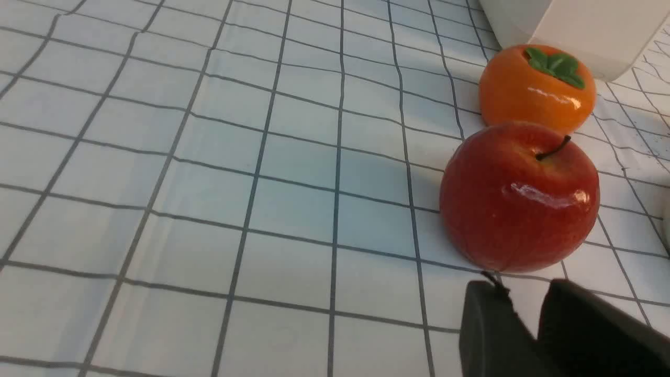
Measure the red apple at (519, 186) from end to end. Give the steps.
Physical span ~ 7.5 cm
Edges: (519, 122), (519, 271)
Span in the image = 271 - 122 = 149 px
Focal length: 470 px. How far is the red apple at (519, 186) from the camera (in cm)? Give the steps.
Depth = focal length * physical span / span in the image = 470 * 7.5 / 149 = 23.7 cm
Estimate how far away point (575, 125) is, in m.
0.338
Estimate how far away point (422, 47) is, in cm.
42.3
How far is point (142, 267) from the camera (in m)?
0.209
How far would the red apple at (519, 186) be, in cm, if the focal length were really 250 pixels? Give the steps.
Depth = focal length * physical span / span in the image = 250 * 7.5 / 149 = 12.6 cm
